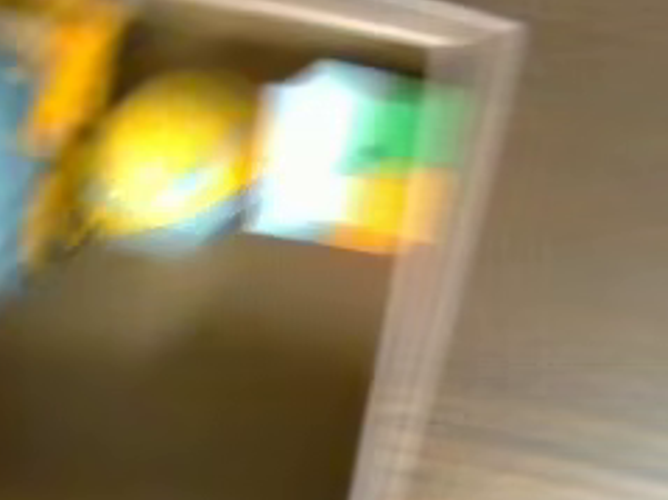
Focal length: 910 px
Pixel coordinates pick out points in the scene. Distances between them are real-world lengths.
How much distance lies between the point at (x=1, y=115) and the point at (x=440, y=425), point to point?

Best guess: 0.195 m.

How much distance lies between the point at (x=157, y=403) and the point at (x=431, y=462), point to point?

Best guess: 0.111 m.

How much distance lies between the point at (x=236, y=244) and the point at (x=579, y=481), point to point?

Best guess: 0.165 m.

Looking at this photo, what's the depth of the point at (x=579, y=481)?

Maybe 0.353 m.

